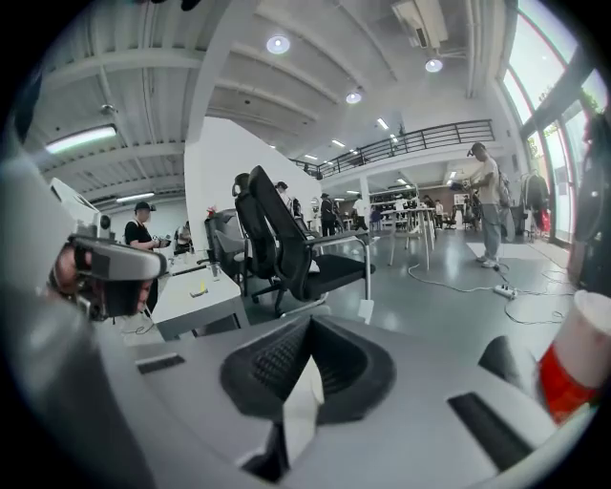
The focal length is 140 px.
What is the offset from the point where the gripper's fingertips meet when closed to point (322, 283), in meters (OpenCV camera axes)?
(0.055, 0.132, 0.546)

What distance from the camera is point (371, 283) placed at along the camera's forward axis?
1468 mm

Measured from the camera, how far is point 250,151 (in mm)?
2869

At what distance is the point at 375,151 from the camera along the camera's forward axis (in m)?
4.81

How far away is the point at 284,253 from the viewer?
929 mm

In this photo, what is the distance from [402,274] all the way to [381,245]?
1.61m

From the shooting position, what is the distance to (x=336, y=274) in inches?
28.88

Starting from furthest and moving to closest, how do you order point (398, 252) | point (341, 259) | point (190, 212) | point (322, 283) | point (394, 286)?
point (398, 252), point (190, 212), point (394, 286), point (341, 259), point (322, 283)

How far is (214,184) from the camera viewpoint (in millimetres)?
2181

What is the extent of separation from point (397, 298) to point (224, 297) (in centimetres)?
127.1

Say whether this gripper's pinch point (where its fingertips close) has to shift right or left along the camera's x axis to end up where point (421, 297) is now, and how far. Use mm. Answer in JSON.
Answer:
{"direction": "right", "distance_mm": 945}

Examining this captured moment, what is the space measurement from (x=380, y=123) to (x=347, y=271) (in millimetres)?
6112

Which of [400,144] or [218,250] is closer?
[218,250]

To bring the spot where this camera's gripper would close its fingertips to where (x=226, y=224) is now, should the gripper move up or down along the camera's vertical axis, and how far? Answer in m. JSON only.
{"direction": "up", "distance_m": 0.308}

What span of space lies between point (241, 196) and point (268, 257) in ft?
1.72

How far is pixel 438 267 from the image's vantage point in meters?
1.47

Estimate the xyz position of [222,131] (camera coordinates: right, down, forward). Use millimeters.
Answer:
(-1893, -2387, 2314)

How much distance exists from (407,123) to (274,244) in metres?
6.02

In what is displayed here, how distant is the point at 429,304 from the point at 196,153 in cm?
370.4

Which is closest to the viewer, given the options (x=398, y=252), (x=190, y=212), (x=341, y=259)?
(x=341, y=259)

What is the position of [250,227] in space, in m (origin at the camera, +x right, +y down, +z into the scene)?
(-0.505, -0.129, 1.129)

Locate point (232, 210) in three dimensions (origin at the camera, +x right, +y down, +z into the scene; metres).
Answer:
(-1.131, -0.468, 1.873)

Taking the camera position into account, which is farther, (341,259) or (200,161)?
(200,161)

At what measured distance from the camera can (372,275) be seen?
1.66 metres

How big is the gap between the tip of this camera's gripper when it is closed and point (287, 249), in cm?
75.4

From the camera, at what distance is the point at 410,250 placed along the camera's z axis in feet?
7.72
